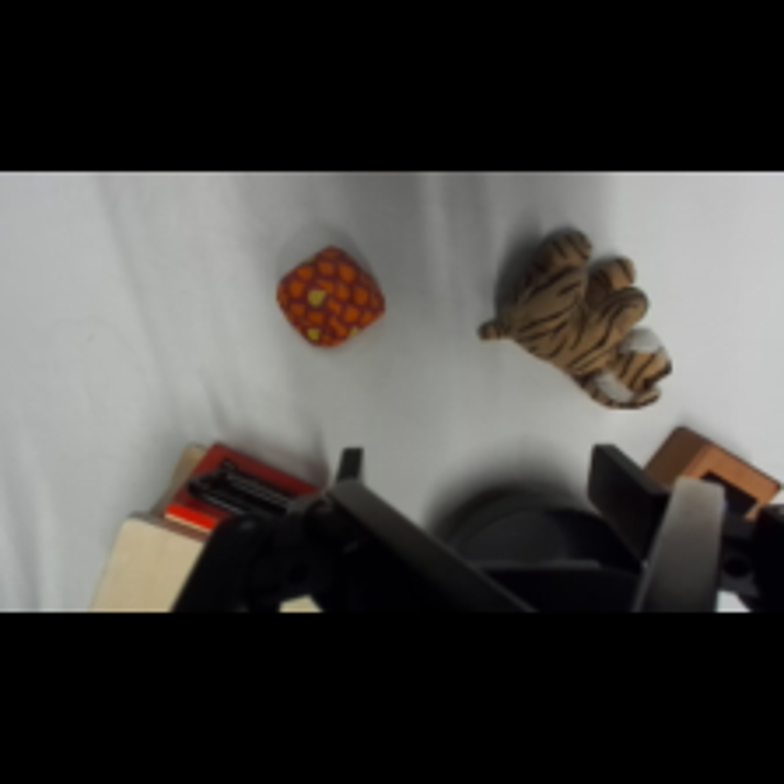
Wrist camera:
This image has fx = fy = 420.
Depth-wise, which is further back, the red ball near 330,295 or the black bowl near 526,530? the black bowl
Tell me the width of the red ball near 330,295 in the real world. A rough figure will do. about 0.06 m
